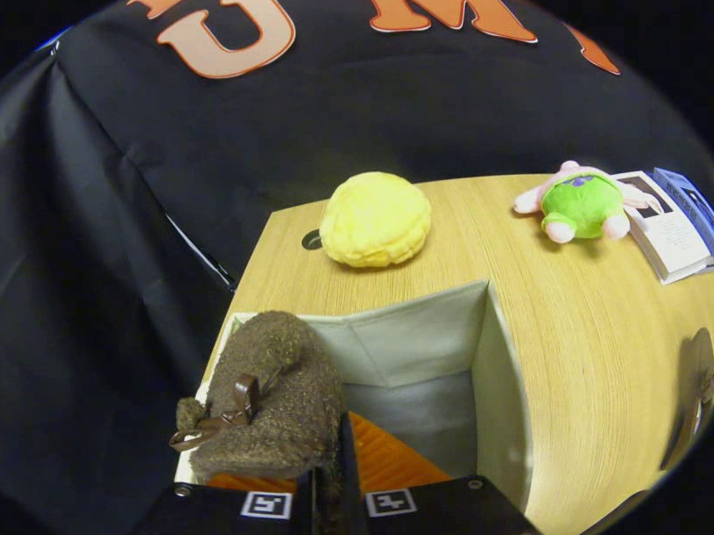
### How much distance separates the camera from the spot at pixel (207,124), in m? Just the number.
0.53

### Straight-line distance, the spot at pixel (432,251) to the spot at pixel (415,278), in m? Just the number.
0.06

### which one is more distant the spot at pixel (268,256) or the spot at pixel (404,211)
spot at pixel (268,256)

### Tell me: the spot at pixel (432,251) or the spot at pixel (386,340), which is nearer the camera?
spot at pixel (386,340)

